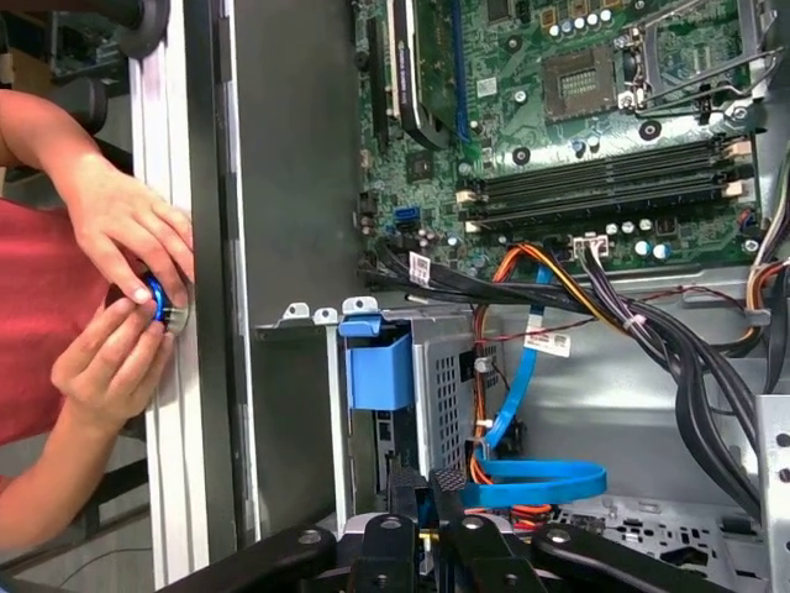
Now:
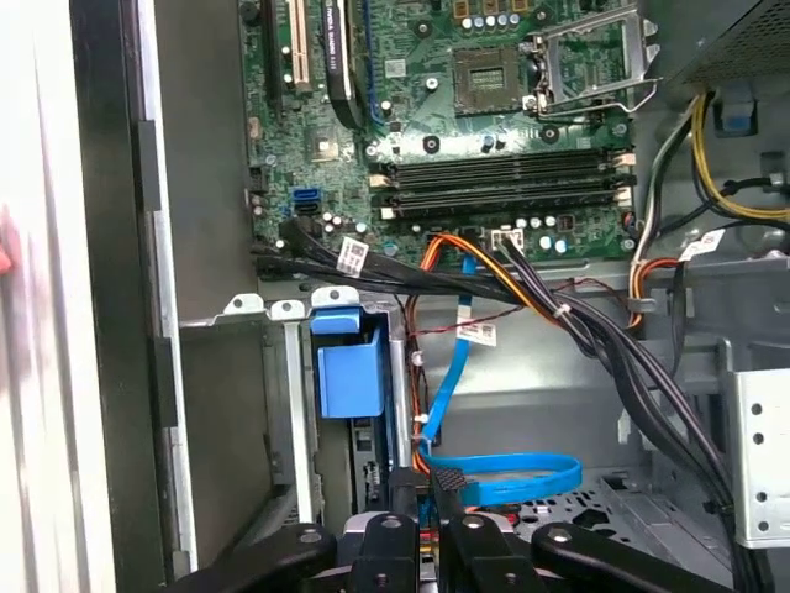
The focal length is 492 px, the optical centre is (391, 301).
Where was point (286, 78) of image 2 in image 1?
[388, 112]
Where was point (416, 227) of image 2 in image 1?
[502, 239]
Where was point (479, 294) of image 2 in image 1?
[544, 304]
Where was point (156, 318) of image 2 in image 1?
[234, 321]
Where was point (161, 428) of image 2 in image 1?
[236, 404]
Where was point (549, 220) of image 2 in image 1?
[644, 224]
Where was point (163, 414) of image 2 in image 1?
[238, 394]
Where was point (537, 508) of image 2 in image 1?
[627, 535]
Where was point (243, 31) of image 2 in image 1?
[358, 77]
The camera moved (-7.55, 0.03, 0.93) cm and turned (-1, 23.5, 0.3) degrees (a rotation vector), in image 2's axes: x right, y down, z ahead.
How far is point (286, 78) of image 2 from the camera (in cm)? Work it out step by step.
Same point in image 1: (388, 112)
Lens distortion: small
Without the rotation = (388, 112) rotated by (1, -23.5, -0.3) degrees = (171, 84)
Shift in x = 171 - 286 = -115 px
Pixels from centre = 171 - 391 = -220 px
Depth = (focal length · move right - pixels from centre · move ahead) / shift = (492 · (-7.55) - (-220) · 0.93) / (-115) = (-3714.6 - (-204.6)) / (-115) = -3510 / (-115) = 30.5 cm
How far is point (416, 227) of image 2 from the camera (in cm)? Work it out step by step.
Same point in image 1: (502, 239)
Lens distortion: small
Without the rotation = (502, 239) rotated by (1, -23.5, -0.3) degrees = (297, 231)
Shift in x = 297 - 416 = -119 px
Pixels from centre = 297 - 391 = -94 px
Depth = (focal length · move right - pixels from centre · move ahead) / shift = (492 · (-7.55) - (-94) · 0.93) / (-119) = (-3714.6 - (-87.42)) / (-119) = -3627.18 / (-119) = 30.5 cm
